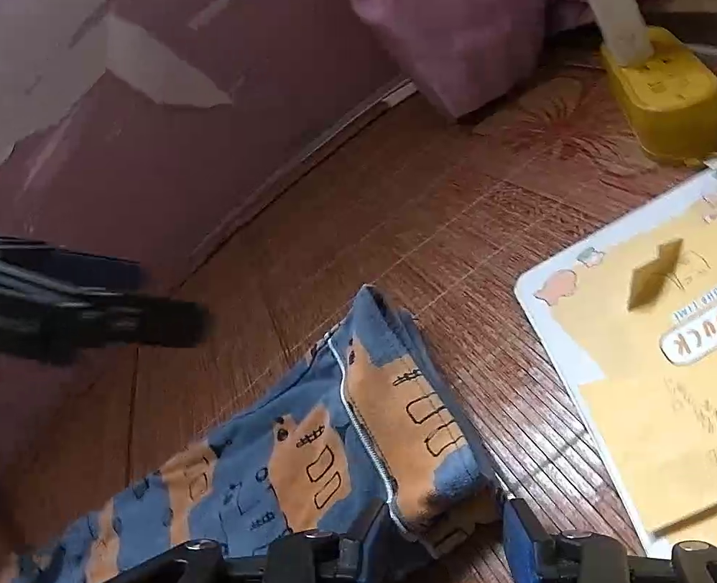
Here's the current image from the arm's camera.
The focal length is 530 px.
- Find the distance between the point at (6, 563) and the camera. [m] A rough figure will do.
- 0.43 metres
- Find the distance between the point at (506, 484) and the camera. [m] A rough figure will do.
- 0.17 metres
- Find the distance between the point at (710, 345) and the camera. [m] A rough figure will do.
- 0.15 metres
